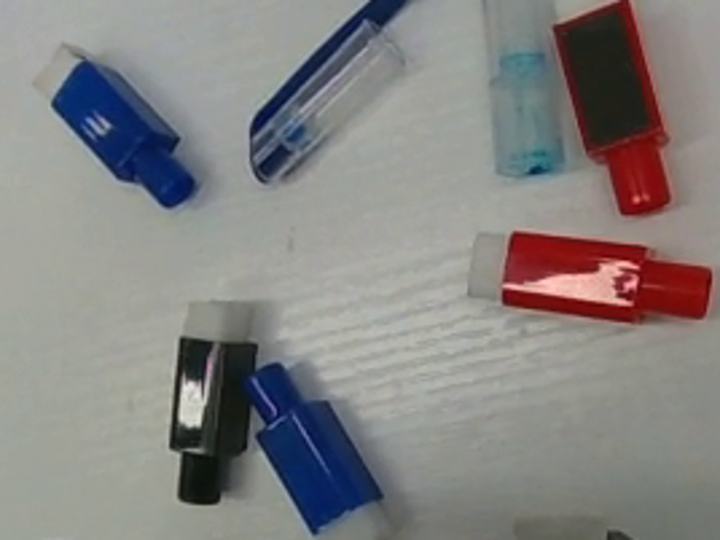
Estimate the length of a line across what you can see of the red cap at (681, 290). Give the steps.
Real size ≈ 1.1 cm
Opposite edges: (641, 284), (710, 295)
Apparent size = √((710 - 641)² + (295 - 284)²) = 70 px
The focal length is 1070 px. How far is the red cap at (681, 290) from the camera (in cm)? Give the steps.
Distance from the camera = focal length · real size / apparent size = 1070 · 1.1 / 70 = 16.8 cm
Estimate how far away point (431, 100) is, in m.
0.197
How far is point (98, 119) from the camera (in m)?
0.212
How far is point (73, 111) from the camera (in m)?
0.214
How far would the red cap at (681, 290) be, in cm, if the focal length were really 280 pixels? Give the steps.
Distance from the camera = focal length · real size / apparent size = 280 · 1.1 / 70 = 4.4 cm
